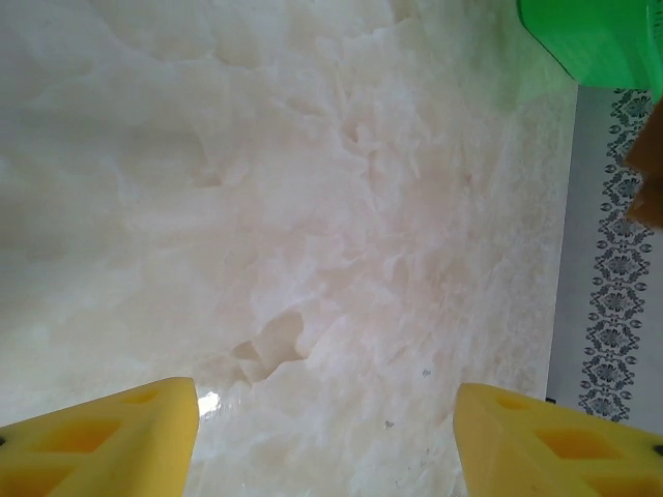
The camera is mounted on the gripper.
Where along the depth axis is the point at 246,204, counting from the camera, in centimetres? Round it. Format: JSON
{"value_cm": 16}
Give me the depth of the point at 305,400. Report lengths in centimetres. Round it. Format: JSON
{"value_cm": 20}
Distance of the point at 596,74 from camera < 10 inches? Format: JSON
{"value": false}
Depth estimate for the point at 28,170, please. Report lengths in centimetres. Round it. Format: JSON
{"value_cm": 11}
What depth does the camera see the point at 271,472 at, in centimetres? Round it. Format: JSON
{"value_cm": 19}
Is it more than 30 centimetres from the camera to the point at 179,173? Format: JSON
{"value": false}
